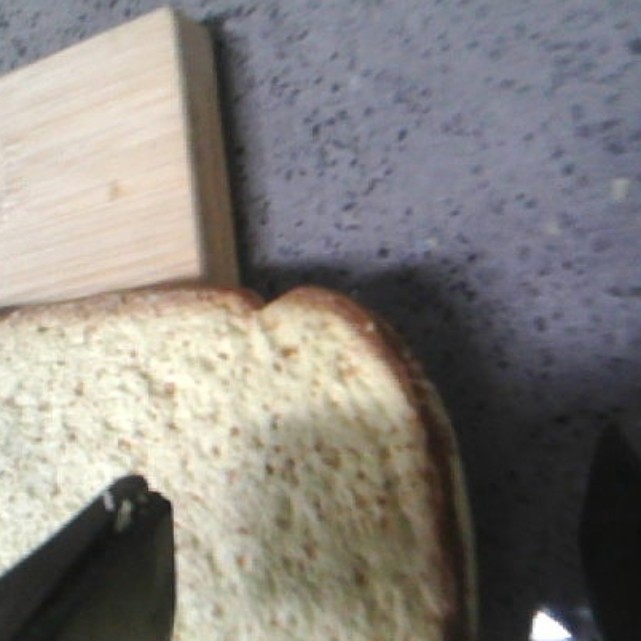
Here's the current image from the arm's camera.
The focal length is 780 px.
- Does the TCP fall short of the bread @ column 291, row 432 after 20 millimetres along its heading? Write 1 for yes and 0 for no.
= 1
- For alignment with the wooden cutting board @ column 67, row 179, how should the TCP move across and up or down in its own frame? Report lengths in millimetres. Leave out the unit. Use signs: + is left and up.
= [78, 32]
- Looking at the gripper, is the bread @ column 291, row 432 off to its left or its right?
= left
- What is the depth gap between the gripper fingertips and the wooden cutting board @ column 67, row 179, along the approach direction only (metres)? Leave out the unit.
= 0.103
